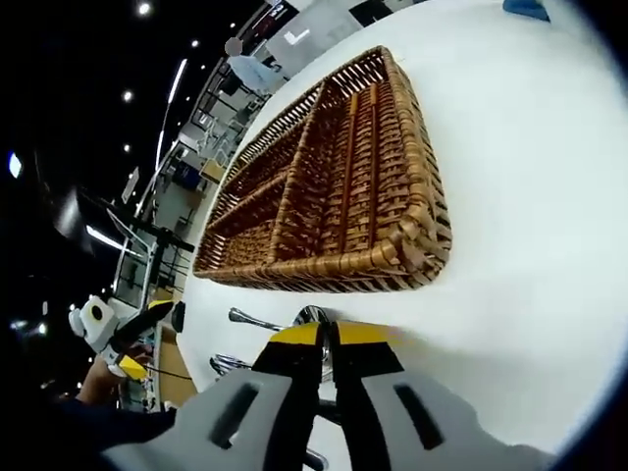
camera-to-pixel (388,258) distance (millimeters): 72
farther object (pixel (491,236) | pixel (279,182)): pixel (279,182)
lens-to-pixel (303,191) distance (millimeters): 161
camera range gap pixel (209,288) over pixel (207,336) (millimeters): 66
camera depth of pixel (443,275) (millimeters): 98
